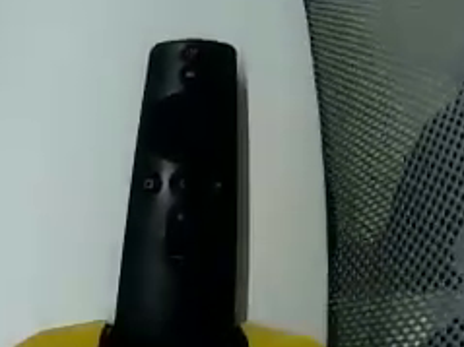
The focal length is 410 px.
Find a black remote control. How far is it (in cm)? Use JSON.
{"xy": [169, 340], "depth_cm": 10.6}
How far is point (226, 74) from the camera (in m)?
0.159
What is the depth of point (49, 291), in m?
0.131
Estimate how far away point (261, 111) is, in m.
0.173
